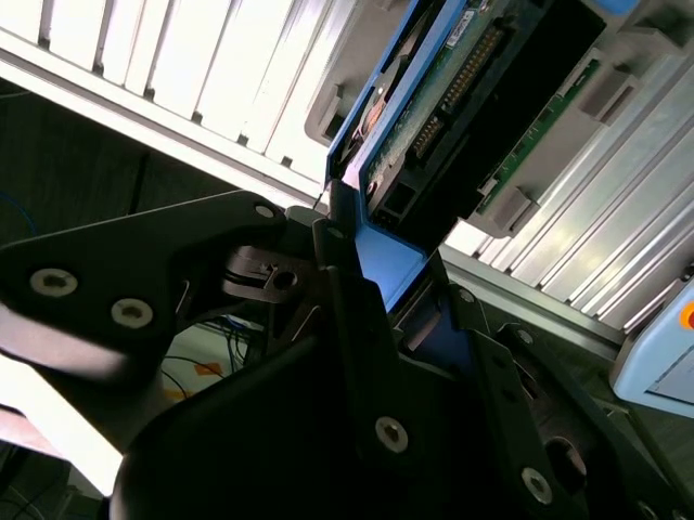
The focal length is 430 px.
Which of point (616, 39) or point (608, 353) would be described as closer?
point (616, 39)

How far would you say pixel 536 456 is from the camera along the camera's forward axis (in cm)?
7.4

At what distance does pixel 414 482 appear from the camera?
0.210 ft

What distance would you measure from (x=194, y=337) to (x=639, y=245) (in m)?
1.26

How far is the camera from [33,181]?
1268 mm

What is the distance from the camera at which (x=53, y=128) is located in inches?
46.42

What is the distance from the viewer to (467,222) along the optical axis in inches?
15.18

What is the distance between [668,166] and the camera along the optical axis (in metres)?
0.36

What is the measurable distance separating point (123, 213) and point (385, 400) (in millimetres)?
1430

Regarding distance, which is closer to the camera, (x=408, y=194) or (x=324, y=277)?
(x=324, y=277)

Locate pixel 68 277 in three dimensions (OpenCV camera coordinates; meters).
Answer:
(-0.044, 0.003, 0.067)

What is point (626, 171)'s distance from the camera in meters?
0.36

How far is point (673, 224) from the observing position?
390 millimetres

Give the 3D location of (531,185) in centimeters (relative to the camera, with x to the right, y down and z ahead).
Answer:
(15.9, -6.2, 36.5)

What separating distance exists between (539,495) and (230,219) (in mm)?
81

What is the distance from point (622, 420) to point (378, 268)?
176.8 cm

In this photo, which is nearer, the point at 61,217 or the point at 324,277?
the point at 324,277
